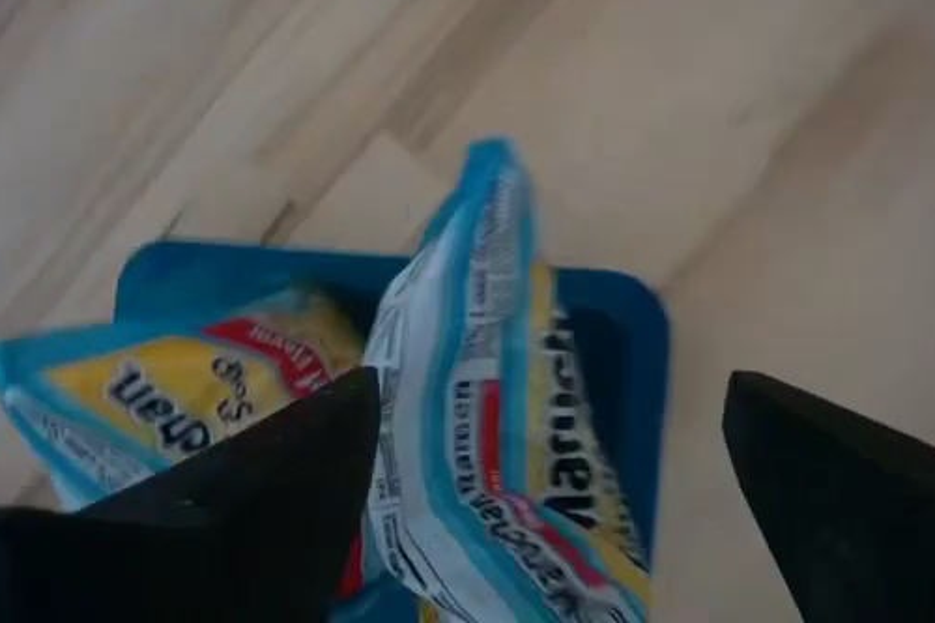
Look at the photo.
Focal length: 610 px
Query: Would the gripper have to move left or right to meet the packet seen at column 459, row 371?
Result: Pretty sure it's left.
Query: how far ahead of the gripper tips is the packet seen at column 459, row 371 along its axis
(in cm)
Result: It's 2.2 cm.
